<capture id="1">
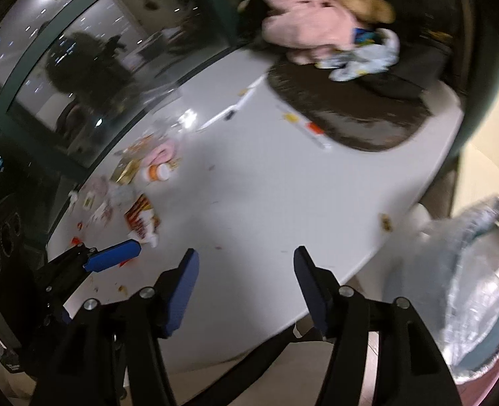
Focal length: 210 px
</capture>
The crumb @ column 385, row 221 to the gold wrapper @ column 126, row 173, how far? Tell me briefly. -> Roughly 630 mm.
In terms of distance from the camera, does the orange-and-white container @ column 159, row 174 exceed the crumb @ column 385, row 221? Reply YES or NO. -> YES.
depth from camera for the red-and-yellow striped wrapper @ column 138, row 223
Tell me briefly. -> About 394 mm from the camera.
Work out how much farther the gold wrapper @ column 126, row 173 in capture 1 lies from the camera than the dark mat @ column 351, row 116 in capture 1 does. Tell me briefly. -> Around 177 mm, I think.
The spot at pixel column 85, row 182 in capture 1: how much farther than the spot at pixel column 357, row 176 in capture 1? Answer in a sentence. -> The spot at pixel column 85, row 182 in capture 1 is 334 mm farther back.
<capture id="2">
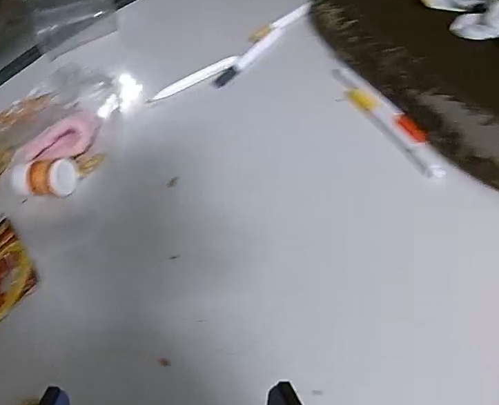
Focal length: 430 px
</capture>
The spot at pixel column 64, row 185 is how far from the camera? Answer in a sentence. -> That's 420 mm.
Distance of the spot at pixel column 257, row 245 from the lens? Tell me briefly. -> Approximately 344 mm.
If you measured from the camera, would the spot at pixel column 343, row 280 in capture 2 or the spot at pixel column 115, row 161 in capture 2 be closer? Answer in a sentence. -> The spot at pixel column 343, row 280 in capture 2 is closer to the camera.
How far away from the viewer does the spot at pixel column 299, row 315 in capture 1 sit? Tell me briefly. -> 271 mm.
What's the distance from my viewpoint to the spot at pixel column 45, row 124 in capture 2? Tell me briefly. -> 447 mm, roughly.
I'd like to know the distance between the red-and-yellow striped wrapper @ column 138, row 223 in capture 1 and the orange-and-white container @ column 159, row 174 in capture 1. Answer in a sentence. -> My estimate is 125 mm.
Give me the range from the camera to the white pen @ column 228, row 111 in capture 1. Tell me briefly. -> 491 mm, roughly.
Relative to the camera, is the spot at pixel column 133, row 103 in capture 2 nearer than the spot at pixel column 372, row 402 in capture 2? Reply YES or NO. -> NO.
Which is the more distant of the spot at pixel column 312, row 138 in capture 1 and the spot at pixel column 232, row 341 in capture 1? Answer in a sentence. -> The more distant is the spot at pixel column 312, row 138 in capture 1.
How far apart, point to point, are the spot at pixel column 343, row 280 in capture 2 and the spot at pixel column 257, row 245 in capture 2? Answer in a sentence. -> It's about 77 mm.
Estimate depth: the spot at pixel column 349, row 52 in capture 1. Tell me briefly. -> 324 mm or so.
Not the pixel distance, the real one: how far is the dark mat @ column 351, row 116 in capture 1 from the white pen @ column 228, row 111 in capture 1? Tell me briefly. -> roughly 305 mm
